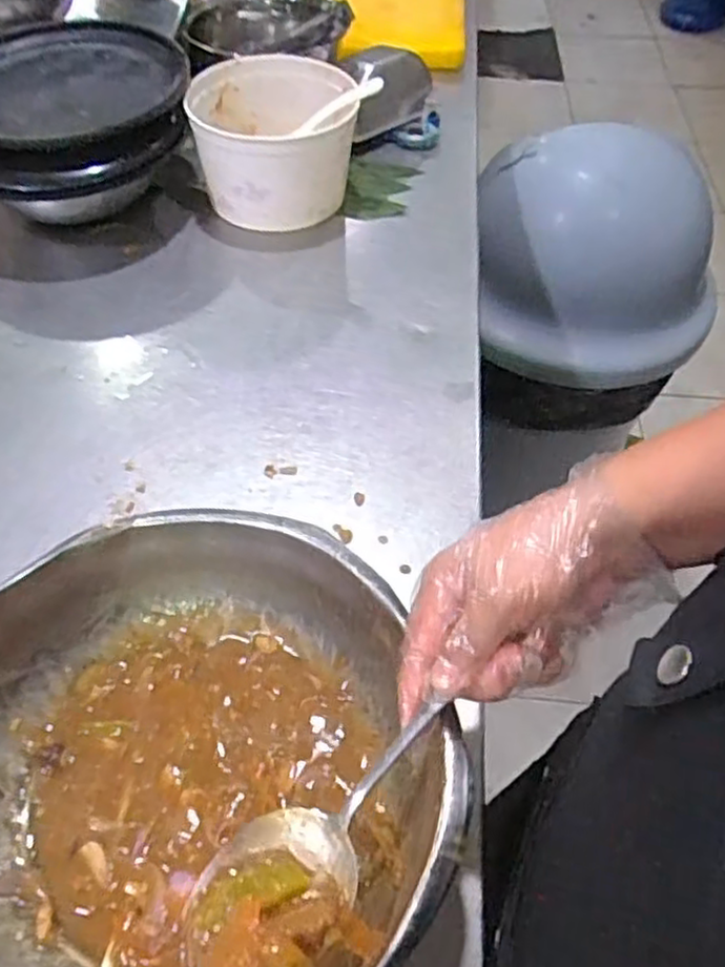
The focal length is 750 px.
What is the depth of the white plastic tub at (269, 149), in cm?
77.5
